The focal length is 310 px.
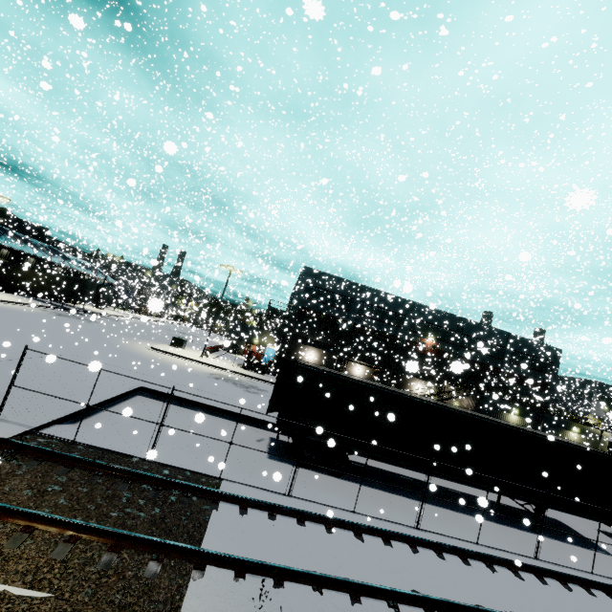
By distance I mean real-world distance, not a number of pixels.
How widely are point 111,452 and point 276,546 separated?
17.4ft

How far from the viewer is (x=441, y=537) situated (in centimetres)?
925

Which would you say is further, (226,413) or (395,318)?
(395,318)

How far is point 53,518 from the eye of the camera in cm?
526

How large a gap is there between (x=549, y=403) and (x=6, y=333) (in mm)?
61727

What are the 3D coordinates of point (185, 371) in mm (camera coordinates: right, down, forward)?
(-9333, 5054, 23609)

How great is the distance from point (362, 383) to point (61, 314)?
37.5 metres

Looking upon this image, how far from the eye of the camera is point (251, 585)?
532cm

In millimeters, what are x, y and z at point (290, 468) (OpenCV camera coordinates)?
(-621, 6377, 12039)

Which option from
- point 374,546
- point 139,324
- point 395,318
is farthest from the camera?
point 139,324

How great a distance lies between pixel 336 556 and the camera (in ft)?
22.4

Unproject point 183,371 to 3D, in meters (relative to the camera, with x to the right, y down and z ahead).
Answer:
(-9.39, 5.01, 23.39)

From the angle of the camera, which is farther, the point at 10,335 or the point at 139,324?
the point at 139,324

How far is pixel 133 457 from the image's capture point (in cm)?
863

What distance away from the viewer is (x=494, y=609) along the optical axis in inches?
261

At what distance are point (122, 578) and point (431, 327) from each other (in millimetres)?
45016

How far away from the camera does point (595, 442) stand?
36969 mm

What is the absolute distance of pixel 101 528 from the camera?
5.35 m

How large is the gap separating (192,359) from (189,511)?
23.9 m

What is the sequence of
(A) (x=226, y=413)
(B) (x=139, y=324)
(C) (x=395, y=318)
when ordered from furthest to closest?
(B) (x=139, y=324), (C) (x=395, y=318), (A) (x=226, y=413)

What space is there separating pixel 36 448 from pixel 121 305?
82.7m

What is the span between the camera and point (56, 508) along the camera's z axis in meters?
5.80

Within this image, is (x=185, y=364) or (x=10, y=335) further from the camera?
(x=185, y=364)
